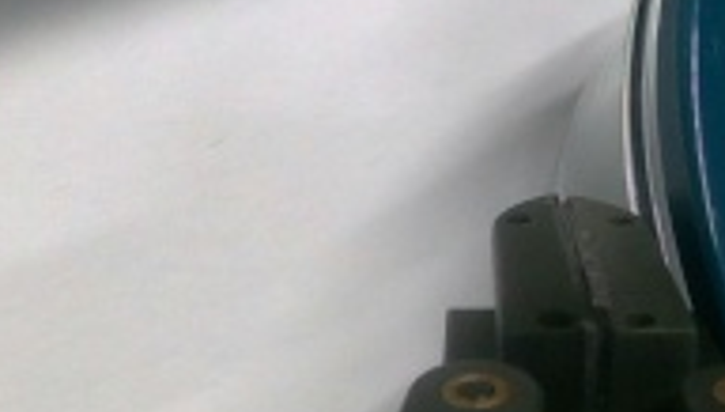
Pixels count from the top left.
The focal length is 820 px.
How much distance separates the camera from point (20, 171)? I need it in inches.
5.4 in
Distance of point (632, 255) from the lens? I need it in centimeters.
9.0 cm
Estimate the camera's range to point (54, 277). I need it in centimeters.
13.4 cm
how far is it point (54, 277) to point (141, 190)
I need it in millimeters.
19 mm
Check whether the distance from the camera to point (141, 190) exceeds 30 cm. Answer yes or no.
no
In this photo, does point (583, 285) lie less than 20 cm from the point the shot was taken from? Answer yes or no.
yes
